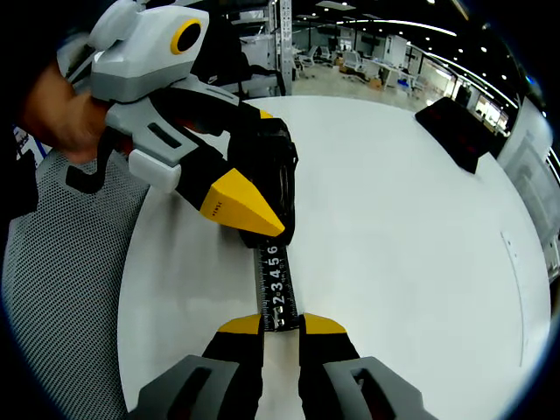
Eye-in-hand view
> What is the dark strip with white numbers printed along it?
It is the pulled-out blade of a tape measure.
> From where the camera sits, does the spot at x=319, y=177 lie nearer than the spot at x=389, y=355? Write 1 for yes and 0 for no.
0
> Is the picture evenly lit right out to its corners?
No, the corners are dark.
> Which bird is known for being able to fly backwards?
The hummingbird.
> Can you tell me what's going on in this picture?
Grippers with yellow tips are handling a tape measure on a white table, with a large indoor space in the background.
